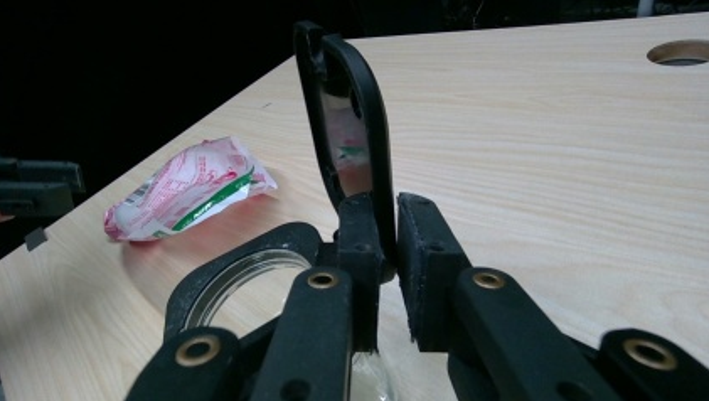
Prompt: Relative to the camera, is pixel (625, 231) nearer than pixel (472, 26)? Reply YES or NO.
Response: YES

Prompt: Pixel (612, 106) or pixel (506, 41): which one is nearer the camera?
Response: pixel (612, 106)

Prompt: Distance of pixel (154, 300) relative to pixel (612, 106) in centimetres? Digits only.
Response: 39.6

